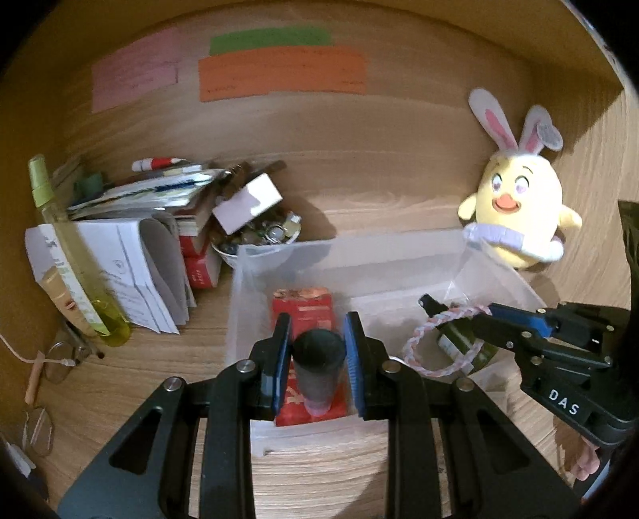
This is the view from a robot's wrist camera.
Question: Identify the one closer to the camera: the point at (416, 210) or the point at (321, 265). Return JSON.
Answer: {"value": "point at (321, 265)"}

Question: Report the point-to-point distance between the point at (416, 323) and the point at (272, 57). Report lengths in metres. Return JSON.
Answer: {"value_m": 0.347}

Question: I'm wondering how far the point at (370, 92) is from the point at (243, 139). Report lengths in metres. Return JSON.
Answer: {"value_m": 0.173}

Question: i need the depth for the point at (243, 139)
Report lengths in metres. Return JSON.
Answer: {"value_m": 0.272}

Question: Camera-to-point at (416, 323) range, in metres? Return JSON.
Answer: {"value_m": 0.237}

Question: Give me the depth of the point at (272, 57). Report lengths in metres. Return JSON.
Answer: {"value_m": 0.216}

Question: Depth estimate for the point at (370, 352), please. Report lengths in metres. Return JSON.
Answer: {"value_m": 0.086}

Question: The point at (370, 352) from the point at (321, 265), distance, in metres? Return JSON.
Answer: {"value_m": 0.153}

